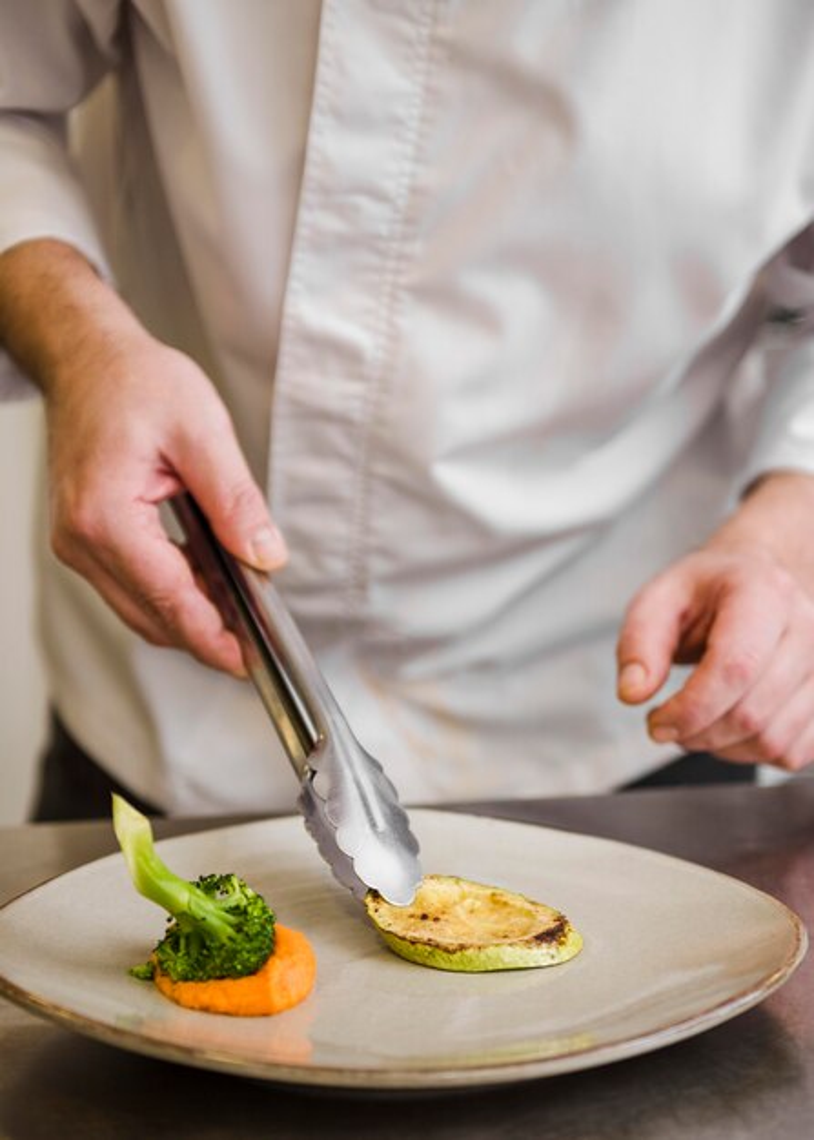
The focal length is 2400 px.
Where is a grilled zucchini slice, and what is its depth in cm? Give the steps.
Position in the image: (472, 927)
Edge pixels: (368, 915), (581, 940)
Apparent size = √((581 - 368)² + (940 - 915)²) = 214 px
Actual size ≈ 7.6 cm
Distance from the camera = focal length × actual size / apparent size = 2400 × 7.6 / 214 = 85.2 cm
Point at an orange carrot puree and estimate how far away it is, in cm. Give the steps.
Position in the image: (254, 987)
Edge pixels: (172, 1000), (315, 964)
Apparent size = √((315 - 172)² + (1000 - 964)²) = 147 px
Actual size ≈ 4.9 cm
Distance from the camera = focal length × actual size / apparent size = 2400 × 4.9 / 147 = 80.0 cm
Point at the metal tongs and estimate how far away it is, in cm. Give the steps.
Position in the image: (310, 727)
Edge pixels: (186, 494), (405, 902)
Apparent size = √((405 - 186)² + (902 - 494)²) = 463 px
Actual size ≈ 17.2 cm
Distance from the camera = focal length × actual size / apparent size = 2400 × 17.2 / 463 = 89.2 cm
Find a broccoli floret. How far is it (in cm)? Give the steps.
Position in the image: (195, 911)
Edge pixels: (113, 796), (254, 973)
Apparent size = √((254 - 113)² + (973 - 796)²) = 226 px
Actual size ≈ 7.6 cm
Distance from the camera = focal length × actual size / apparent size = 2400 × 7.6 / 226 = 80.7 cm
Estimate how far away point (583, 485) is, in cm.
121.7
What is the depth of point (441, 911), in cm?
86.8
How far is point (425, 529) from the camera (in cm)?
119.9
